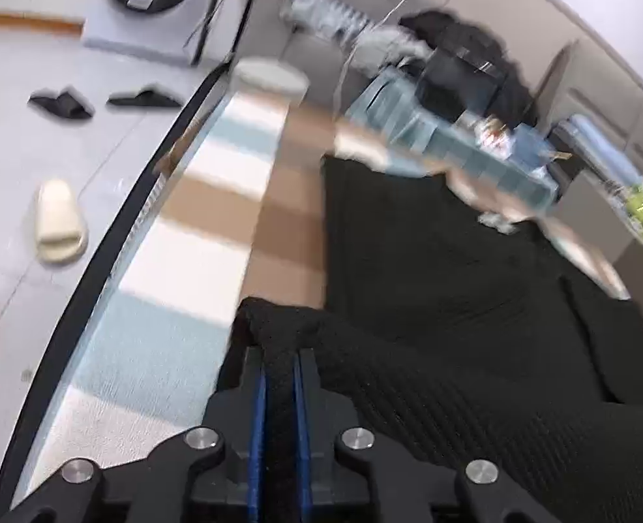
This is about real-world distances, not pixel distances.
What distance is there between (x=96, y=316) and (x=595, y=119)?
328.1 centimetres

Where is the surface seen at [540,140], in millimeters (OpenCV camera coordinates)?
(858, -459, 1343)

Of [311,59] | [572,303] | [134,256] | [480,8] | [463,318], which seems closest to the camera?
[134,256]

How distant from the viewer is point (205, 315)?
0.236 metres

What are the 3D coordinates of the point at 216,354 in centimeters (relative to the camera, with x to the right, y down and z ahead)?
(-6.0, 5.4, 22.0)

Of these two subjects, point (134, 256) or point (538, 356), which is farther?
point (538, 356)

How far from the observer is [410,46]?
1564mm

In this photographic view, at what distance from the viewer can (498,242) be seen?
18.89 inches

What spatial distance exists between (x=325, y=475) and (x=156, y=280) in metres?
0.196

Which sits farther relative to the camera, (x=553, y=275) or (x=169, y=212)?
(x=553, y=275)

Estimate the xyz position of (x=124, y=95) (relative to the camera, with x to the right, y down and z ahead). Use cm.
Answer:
(-78.0, -67.5, 138.5)

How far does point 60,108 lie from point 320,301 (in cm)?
140.3

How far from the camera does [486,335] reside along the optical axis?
33.6 cm

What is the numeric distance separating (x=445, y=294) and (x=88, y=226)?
891mm

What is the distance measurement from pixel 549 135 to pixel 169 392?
281.6cm

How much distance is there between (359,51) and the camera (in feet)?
5.279

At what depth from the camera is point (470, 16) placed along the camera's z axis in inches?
86.05

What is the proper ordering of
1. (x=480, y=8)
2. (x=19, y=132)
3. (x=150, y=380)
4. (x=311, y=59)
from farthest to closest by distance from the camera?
(x=480, y=8)
(x=311, y=59)
(x=19, y=132)
(x=150, y=380)

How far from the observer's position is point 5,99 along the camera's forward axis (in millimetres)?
1118

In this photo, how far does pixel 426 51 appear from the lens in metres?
1.554

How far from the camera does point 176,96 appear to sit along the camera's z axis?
1.572 metres

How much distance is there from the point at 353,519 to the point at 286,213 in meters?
0.290

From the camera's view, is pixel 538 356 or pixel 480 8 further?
pixel 480 8
